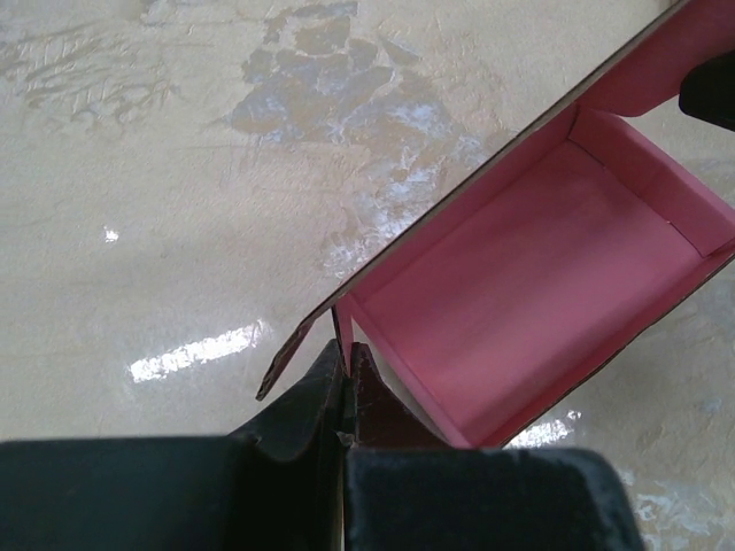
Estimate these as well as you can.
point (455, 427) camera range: 0.179 m
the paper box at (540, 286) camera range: 0.189 m
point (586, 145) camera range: 0.199 m
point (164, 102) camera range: 0.217 m
